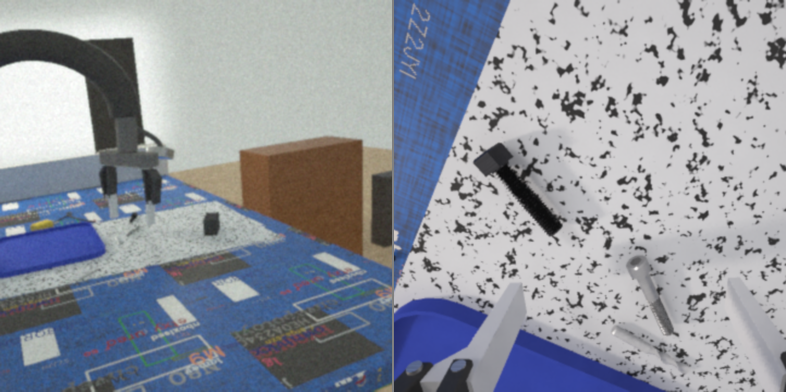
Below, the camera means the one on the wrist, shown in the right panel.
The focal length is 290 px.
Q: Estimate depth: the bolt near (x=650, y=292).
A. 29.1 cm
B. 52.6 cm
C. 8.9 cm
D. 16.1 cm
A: D.
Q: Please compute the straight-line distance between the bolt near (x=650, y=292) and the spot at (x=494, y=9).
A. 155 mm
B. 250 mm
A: A.
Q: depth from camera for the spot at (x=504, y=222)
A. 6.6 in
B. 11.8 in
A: A.
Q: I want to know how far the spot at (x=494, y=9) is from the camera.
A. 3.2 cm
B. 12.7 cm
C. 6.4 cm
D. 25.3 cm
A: B.
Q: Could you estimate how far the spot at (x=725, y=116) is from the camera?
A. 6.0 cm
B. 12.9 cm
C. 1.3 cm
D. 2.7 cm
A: B.
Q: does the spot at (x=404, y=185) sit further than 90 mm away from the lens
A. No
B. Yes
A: B.
